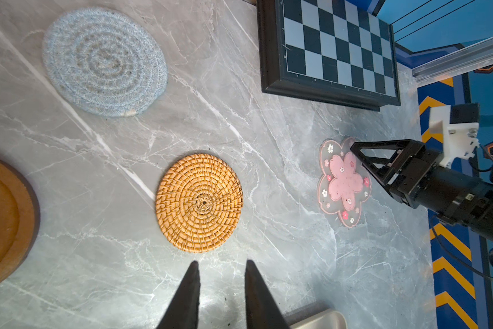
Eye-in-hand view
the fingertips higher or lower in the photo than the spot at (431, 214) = lower
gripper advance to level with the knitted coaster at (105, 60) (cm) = 15.5
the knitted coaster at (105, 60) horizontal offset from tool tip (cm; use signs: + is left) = 11.4
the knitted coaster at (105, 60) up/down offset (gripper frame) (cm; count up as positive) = 8.6
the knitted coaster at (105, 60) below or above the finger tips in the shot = above
